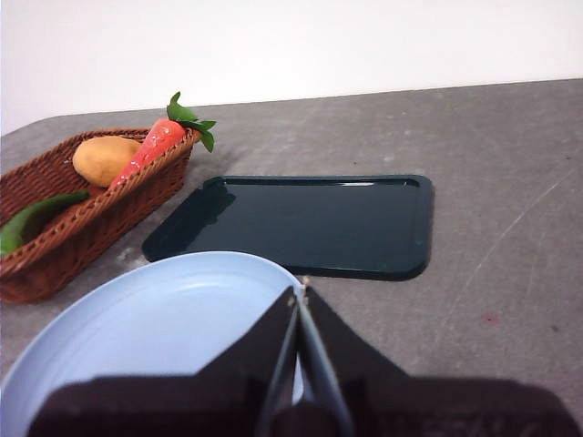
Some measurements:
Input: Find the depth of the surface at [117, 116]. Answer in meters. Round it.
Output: 0.85
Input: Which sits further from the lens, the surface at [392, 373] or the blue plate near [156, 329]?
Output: blue plate near [156, 329]
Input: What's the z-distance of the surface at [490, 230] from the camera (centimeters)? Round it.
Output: 35
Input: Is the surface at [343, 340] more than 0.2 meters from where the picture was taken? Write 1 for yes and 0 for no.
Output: 0
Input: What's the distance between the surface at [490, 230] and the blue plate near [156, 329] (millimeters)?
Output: 279
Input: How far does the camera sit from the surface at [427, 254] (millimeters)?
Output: 331
